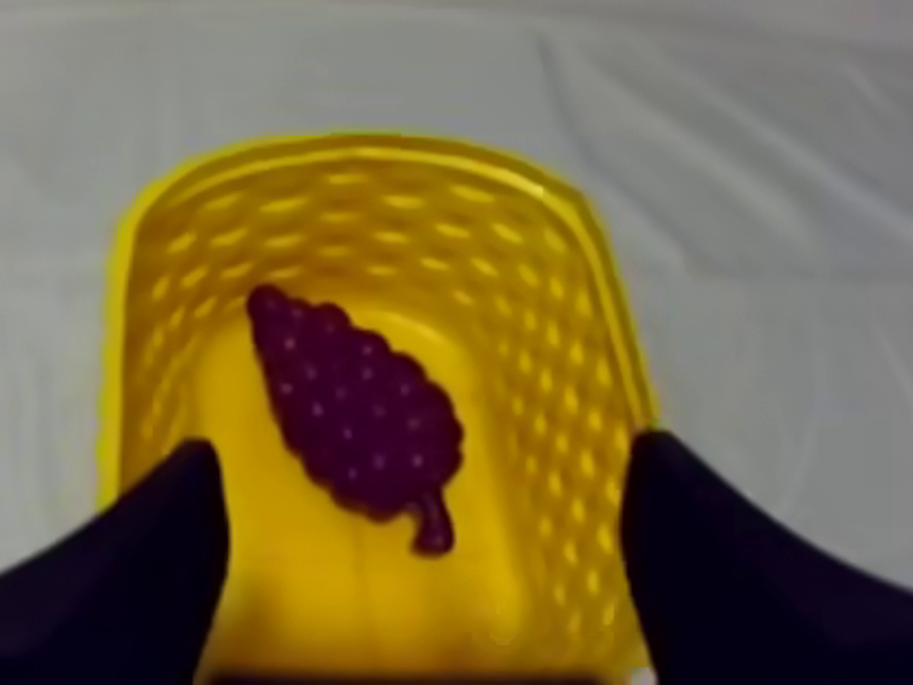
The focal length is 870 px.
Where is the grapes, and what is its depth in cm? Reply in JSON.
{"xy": [355, 413], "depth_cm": 32.9}
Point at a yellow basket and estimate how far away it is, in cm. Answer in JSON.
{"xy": [357, 151], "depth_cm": 32.8}
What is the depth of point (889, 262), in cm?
49.2
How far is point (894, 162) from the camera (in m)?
0.55
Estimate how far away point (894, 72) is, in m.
0.61
